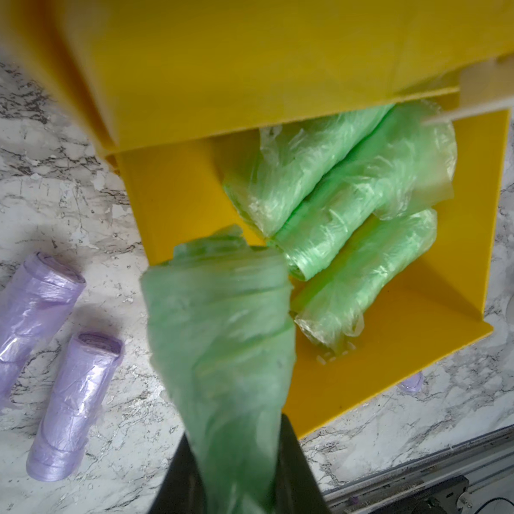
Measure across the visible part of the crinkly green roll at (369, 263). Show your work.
Actual size ≈ 9.3 cm
Edge pixels: (306, 335), (414, 213)
Size in pixels = sqrt((414 - 306)^2 + (335 - 213)^2) = 163 px
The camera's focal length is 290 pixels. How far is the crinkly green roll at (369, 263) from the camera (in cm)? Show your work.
Distance = focal length * actual size / size in pixels = 290 * 9.3 / 163 = 16.5 cm
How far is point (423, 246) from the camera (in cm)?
17.6
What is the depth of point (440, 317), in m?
0.188
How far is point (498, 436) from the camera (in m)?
0.502
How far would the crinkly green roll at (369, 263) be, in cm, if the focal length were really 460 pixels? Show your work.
Distance = focal length * actual size / size in pixels = 460 * 9.3 / 163 = 26.2 cm
